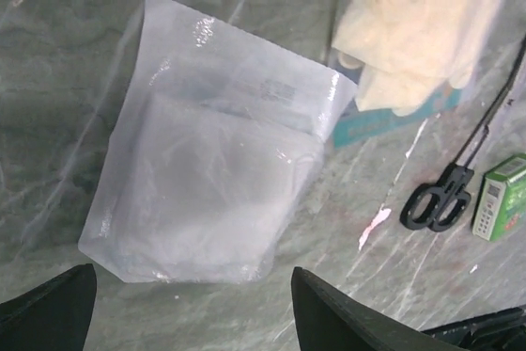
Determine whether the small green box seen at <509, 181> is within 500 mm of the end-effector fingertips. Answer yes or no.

yes

